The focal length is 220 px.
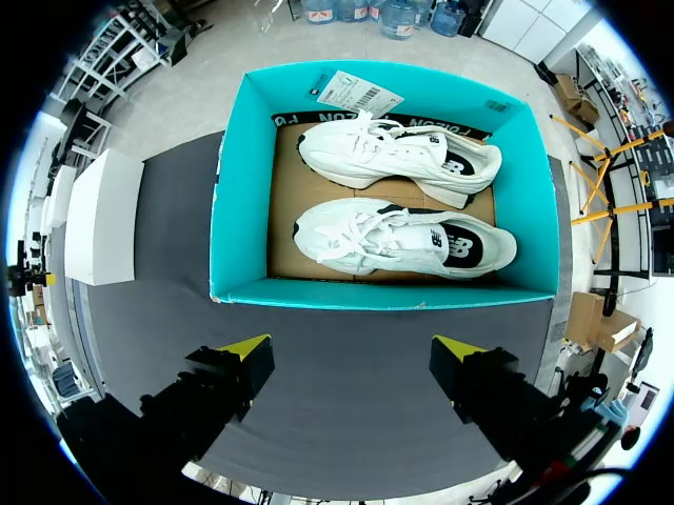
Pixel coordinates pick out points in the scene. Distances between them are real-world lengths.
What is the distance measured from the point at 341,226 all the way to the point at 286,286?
9.9 cm

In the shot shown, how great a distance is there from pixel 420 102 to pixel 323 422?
1.907ft

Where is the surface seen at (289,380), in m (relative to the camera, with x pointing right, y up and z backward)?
(-0.115, -0.219, -0.344)

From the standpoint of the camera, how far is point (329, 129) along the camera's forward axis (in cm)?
27.8

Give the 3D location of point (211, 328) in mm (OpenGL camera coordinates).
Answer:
(-269, -133, -343)

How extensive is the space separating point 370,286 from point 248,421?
0.407 m

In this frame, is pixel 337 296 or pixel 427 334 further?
pixel 427 334

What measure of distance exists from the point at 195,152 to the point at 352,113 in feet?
1.101

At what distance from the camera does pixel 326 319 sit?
0.343 metres

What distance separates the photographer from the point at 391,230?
252 mm

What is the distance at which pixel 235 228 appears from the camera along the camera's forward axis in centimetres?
22.9

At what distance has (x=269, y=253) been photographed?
335 millimetres

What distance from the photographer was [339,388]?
344 mm

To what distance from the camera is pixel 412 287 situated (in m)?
0.295

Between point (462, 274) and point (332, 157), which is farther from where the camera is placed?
point (332, 157)

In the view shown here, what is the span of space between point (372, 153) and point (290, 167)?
152mm

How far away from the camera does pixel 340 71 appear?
0.662ft

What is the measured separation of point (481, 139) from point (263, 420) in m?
0.716

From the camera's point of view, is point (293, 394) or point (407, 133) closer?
point (407, 133)

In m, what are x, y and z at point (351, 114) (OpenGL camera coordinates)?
(-0.003, 0.235, -0.303)

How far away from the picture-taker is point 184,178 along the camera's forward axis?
0.341 meters
